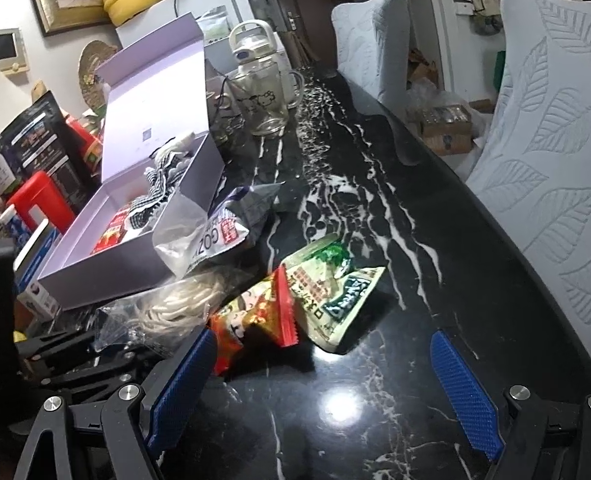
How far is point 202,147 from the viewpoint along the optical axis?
14.55 inches

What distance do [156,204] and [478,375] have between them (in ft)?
1.16

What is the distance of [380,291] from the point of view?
19.3cm

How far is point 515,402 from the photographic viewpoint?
0.06 meters

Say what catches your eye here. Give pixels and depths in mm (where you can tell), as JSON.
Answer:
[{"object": "green snack packet", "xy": [330, 282], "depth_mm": 192}, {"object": "red snack packet", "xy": [257, 316], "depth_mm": 168}, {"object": "glass mug", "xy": [264, 104]}]

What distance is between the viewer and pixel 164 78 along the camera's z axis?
0.44 meters

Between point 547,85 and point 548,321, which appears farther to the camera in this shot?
point 547,85

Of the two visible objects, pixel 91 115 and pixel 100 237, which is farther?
pixel 91 115

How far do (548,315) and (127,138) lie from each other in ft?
1.90

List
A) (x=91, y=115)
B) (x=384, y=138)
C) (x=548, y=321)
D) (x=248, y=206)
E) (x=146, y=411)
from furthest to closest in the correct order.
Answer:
(x=91, y=115) → (x=384, y=138) → (x=248, y=206) → (x=548, y=321) → (x=146, y=411)

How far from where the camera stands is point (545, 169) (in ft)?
1.04

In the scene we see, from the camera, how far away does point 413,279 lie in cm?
19.0

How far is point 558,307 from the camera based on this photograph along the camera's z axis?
0.442ft

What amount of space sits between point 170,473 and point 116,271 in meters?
0.20

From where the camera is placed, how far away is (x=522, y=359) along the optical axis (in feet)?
0.40

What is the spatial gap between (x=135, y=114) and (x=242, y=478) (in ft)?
1.74

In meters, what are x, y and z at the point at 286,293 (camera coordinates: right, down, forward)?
(-0.006, 0.032, 0.179)

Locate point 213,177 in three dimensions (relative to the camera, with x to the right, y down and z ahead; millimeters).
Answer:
(-110, -82, 384)
